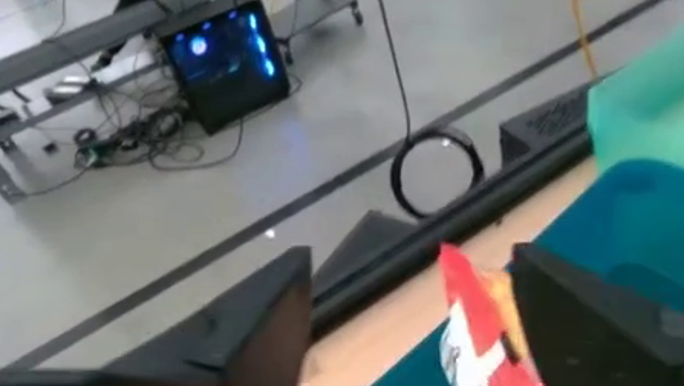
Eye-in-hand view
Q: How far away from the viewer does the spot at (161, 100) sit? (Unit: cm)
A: 264.5 centimeters, roughly.
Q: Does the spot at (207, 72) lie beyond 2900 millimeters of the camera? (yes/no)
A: No.
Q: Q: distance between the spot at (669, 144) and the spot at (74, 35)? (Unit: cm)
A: That's roughly 240.6 centimeters.
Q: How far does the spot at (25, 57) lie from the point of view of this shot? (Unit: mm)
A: 2098 millimeters, roughly.
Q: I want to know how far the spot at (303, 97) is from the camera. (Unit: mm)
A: 2426 millimeters.
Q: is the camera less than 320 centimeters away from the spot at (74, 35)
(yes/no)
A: Yes.
